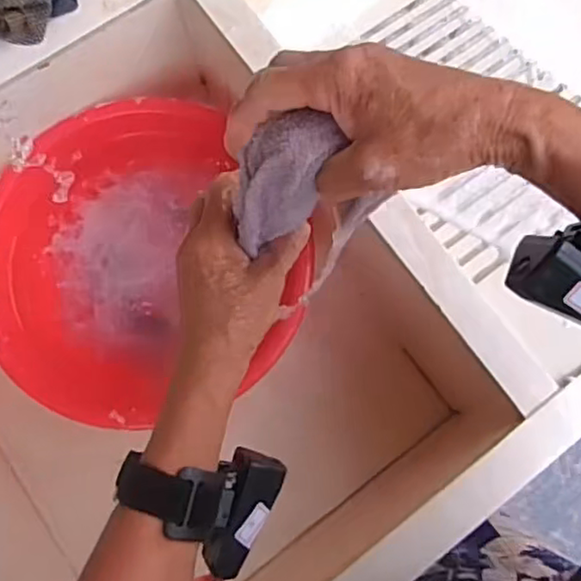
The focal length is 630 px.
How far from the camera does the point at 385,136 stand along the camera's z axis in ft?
0.91

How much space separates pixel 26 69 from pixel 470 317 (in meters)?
0.43

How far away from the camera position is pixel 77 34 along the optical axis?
0.55 m

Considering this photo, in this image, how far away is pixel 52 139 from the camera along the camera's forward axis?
606 millimetres

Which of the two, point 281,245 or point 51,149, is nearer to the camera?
point 281,245

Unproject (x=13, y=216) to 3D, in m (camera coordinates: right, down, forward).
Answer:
(-0.268, -0.073, 0.620)

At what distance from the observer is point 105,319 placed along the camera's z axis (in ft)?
2.16

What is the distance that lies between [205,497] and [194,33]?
0.45 meters

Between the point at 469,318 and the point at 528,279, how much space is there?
0.21 m

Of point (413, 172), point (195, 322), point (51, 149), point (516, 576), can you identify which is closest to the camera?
point (413, 172)

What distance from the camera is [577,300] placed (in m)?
0.29

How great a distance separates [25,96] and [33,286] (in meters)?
0.18

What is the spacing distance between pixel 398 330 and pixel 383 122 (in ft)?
1.38

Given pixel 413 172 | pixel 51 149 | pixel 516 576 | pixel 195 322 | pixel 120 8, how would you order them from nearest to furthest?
pixel 413 172 < pixel 195 322 < pixel 516 576 < pixel 120 8 < pixel 51 149

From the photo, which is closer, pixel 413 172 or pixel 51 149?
pixel 413 172

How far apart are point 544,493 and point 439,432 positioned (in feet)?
2.38

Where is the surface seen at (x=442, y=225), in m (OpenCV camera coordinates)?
(0.136, -0.059, 0.557)

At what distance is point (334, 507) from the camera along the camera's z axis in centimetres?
64.8

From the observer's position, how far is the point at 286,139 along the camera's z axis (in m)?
0.31

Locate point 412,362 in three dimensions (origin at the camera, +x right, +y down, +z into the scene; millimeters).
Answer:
(129, 74, 666)

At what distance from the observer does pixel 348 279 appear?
2.213 feet

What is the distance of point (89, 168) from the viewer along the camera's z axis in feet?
2.18
